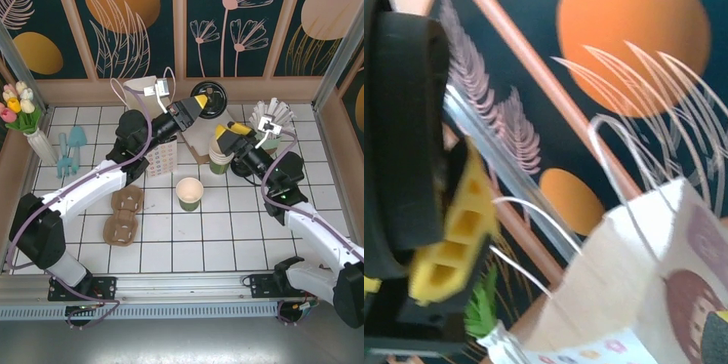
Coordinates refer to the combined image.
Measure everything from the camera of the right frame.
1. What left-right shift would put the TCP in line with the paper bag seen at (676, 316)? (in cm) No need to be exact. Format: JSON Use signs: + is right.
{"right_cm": 10}
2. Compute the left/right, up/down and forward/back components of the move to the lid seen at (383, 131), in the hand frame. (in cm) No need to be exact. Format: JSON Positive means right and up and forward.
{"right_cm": -3, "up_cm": 4, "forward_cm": 2}
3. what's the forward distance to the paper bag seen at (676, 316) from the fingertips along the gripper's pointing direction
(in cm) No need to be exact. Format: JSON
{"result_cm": 14}
